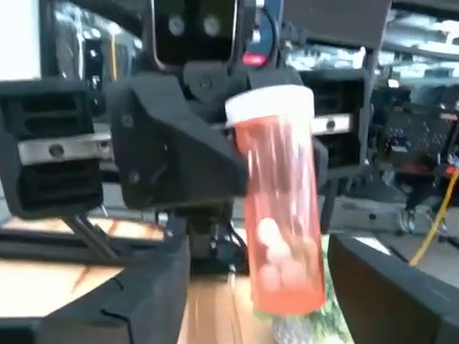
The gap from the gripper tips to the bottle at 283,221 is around 12 millimetres.
